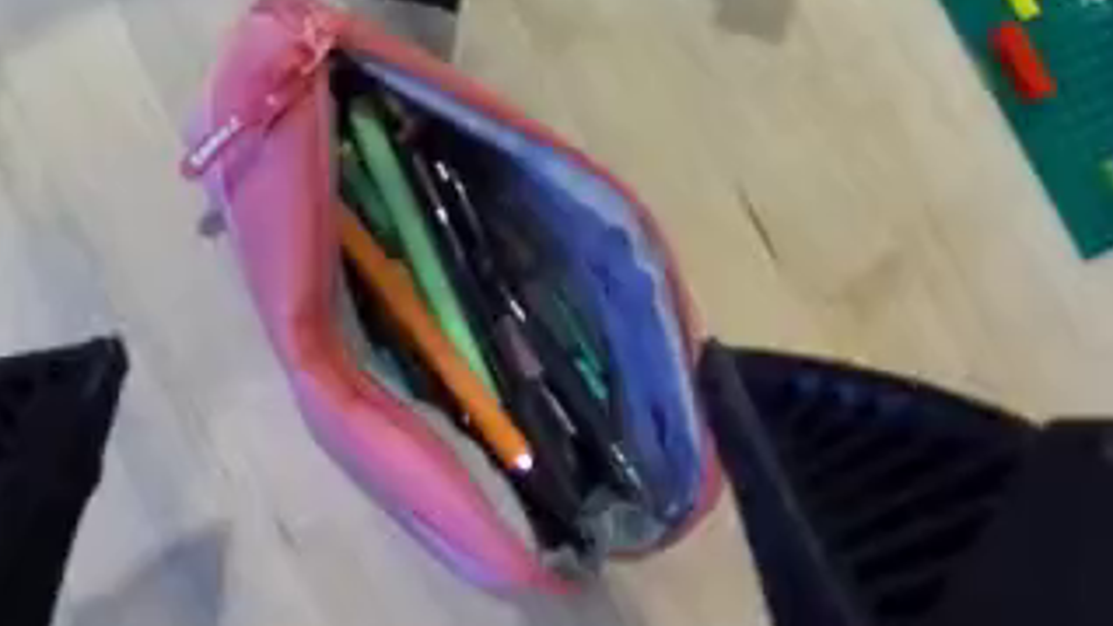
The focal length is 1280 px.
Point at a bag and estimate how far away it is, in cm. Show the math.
Position in the image: (264, 145)
Edge pixels: (220, 63), (688, 530)
Apparent size = sqrt((688 - 220)^2 + (530 - 63)^2) = 661 px
Physical size ≈ 21.7 cm
Depth = focal length * physical size / apparent size = 1280 * 21.7 / 661 = 42.0 cm
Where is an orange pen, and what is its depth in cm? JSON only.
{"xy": [379, 271], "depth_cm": 42.4}
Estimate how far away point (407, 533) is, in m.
0.447
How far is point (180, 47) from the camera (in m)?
0.479
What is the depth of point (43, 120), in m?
0.466
